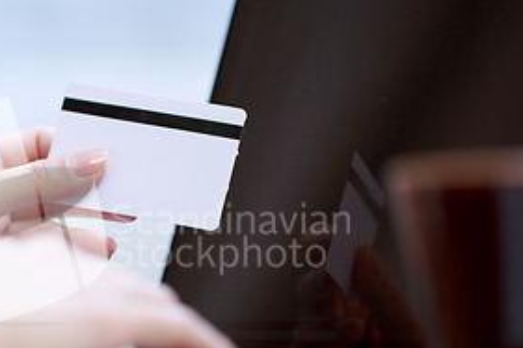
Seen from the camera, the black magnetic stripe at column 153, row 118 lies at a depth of 65.2 cm.
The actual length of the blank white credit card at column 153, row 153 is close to 8.3 cm.
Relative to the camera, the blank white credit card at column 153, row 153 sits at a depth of 65.2 cm.
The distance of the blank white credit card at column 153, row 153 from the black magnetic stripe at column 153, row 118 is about 1.6 cm.
